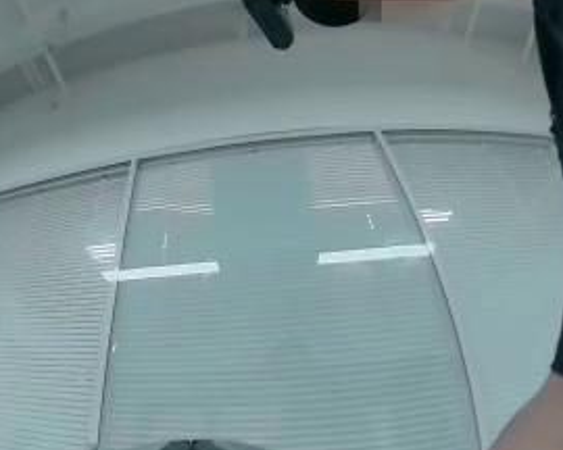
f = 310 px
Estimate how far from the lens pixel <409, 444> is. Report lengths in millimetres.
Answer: 731 mm
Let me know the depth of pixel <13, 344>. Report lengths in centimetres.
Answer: 80.0 cm
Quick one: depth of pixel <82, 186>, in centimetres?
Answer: 128.3 cm
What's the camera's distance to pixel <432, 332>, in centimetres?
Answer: 93.0 cm
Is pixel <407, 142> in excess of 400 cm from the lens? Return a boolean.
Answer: false
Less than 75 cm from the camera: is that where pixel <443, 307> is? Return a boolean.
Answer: false
